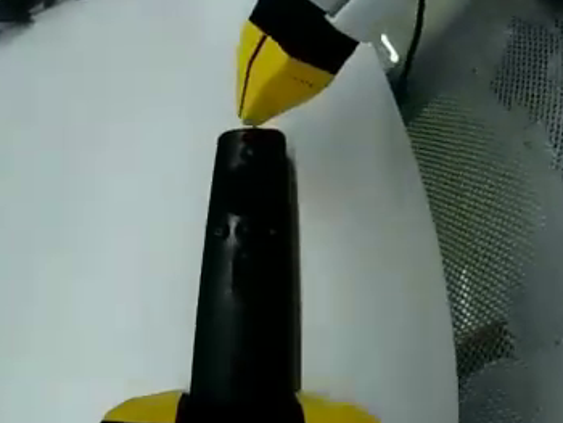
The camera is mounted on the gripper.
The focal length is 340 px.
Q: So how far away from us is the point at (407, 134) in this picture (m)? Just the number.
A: 0.223
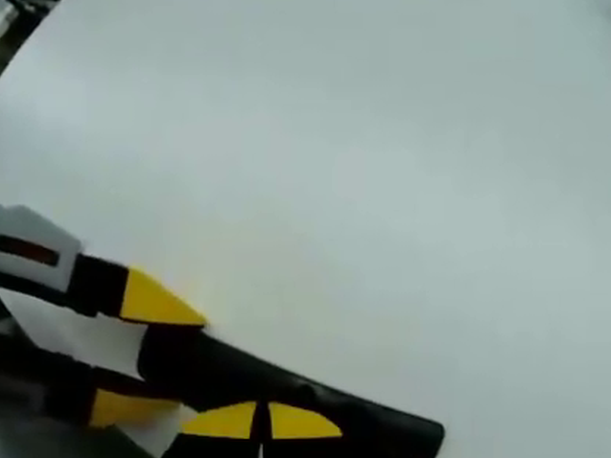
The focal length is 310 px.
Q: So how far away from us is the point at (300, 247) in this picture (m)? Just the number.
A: 0.152
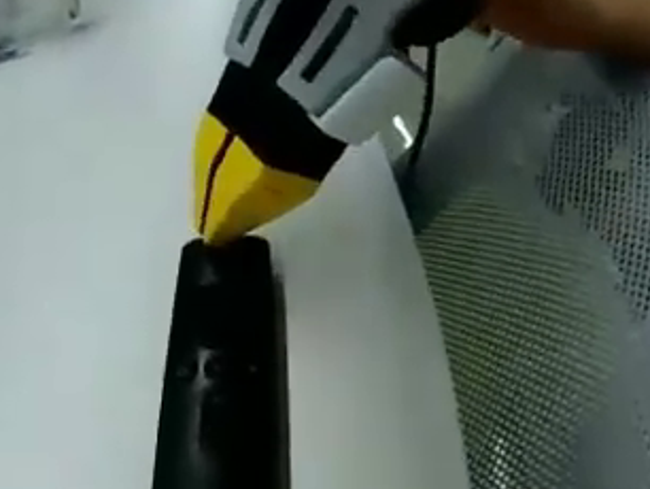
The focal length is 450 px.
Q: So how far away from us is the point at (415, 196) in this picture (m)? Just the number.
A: 0.253
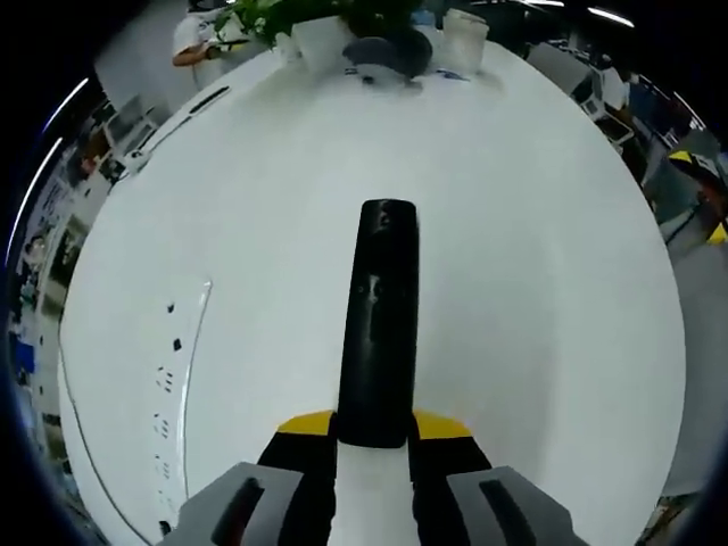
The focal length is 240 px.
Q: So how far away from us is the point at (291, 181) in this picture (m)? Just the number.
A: 0.203
